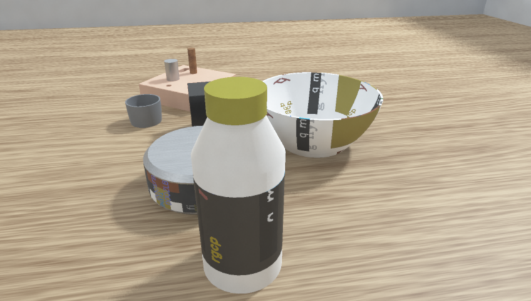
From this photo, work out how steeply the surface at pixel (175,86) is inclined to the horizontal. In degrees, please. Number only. 0
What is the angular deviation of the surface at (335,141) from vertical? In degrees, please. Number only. 28
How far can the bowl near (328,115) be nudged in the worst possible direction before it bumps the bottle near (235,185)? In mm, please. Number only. 87
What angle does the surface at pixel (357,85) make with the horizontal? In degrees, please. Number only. 80
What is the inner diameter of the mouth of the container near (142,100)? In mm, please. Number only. 34
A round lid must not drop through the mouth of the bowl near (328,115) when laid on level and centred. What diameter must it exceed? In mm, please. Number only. 117
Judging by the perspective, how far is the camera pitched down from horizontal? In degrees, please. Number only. 30
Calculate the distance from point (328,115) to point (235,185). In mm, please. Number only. 244
